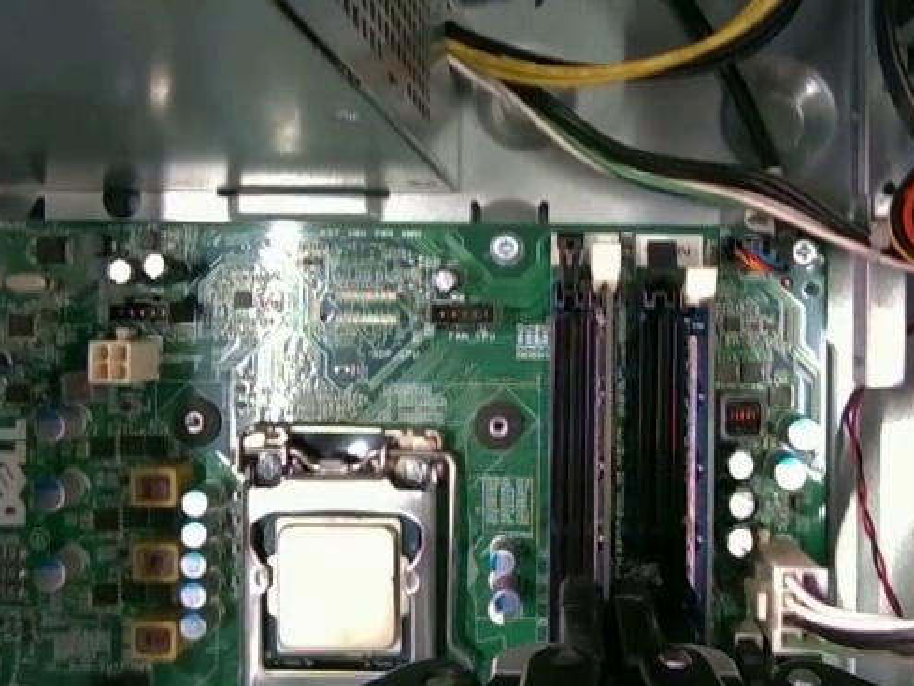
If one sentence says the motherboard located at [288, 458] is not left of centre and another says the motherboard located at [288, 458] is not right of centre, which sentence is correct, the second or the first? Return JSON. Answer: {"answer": "the second"}
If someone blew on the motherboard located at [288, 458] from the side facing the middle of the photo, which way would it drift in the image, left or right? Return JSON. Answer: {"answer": "left"}
